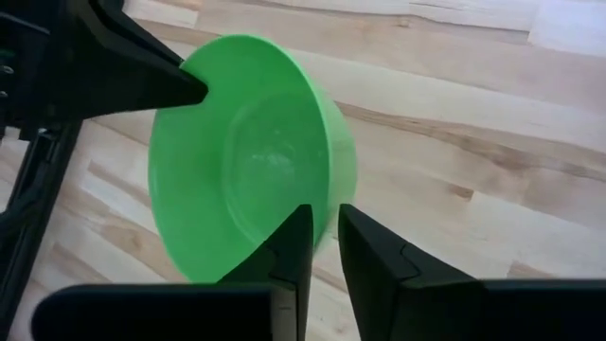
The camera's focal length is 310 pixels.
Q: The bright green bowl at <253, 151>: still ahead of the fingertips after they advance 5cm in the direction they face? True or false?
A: true
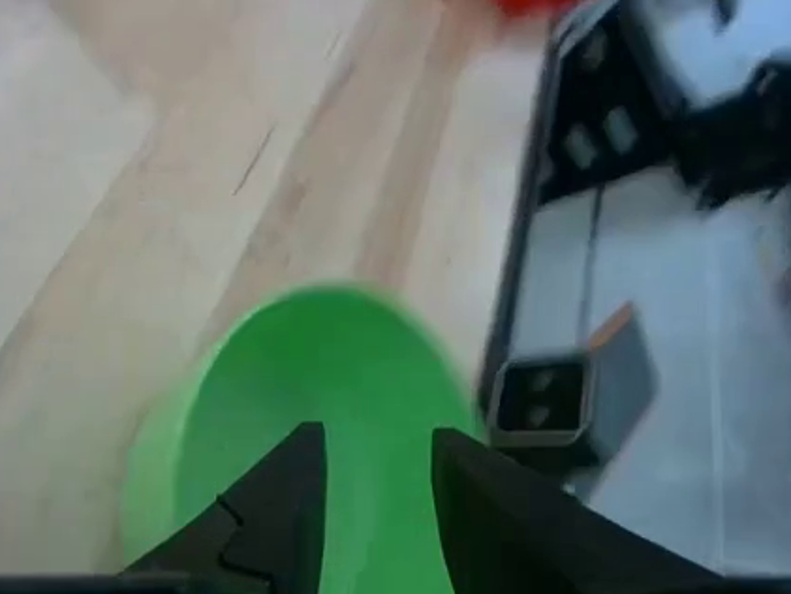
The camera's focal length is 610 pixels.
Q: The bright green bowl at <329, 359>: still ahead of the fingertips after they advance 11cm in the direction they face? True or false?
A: false
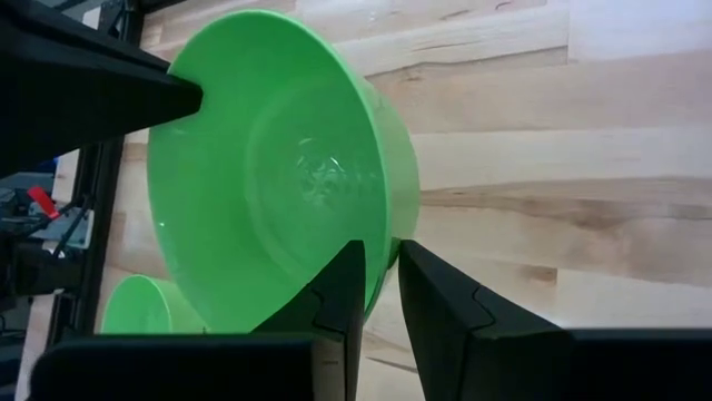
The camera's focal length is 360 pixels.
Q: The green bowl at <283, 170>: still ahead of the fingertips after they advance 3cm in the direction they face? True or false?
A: true
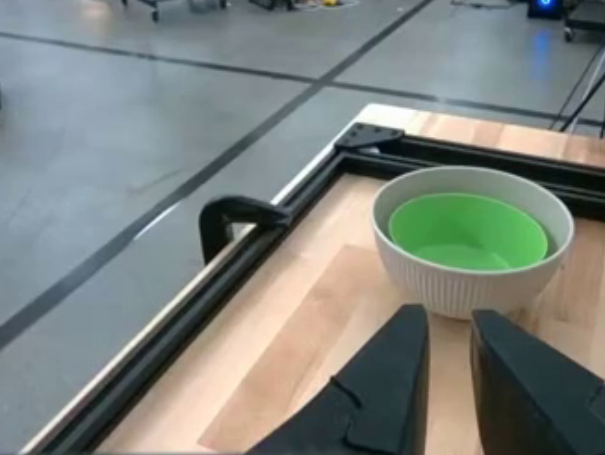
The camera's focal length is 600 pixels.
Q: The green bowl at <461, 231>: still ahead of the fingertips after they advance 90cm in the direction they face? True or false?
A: false
